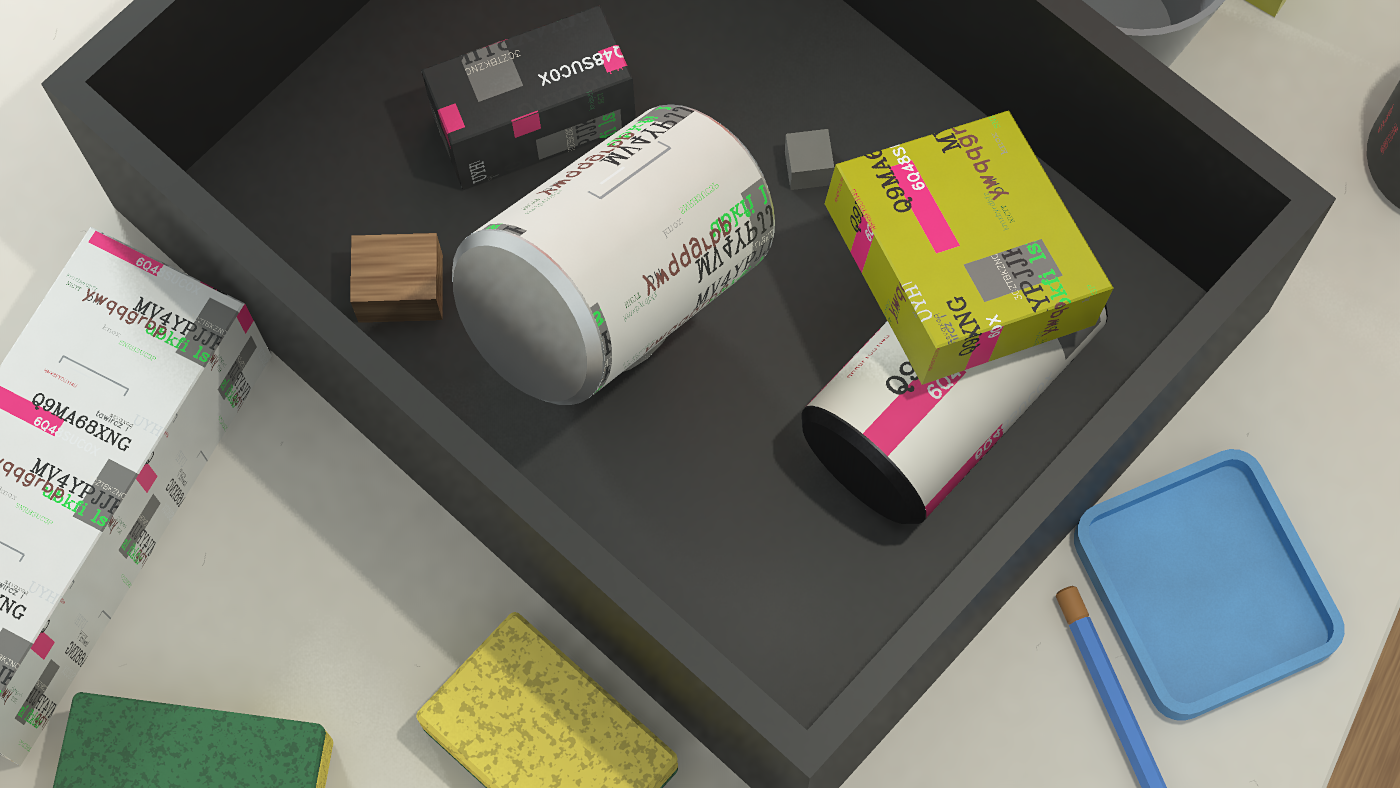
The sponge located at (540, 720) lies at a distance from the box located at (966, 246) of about 0.249 metres.
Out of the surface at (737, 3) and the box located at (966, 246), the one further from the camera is the surface at (737, 3).
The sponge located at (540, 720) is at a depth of 0.951 metres.
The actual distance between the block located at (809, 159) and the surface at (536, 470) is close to 0.177 metres.
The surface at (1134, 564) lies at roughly 0.993 metres from the camera.
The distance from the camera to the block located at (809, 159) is 1.034 metres.
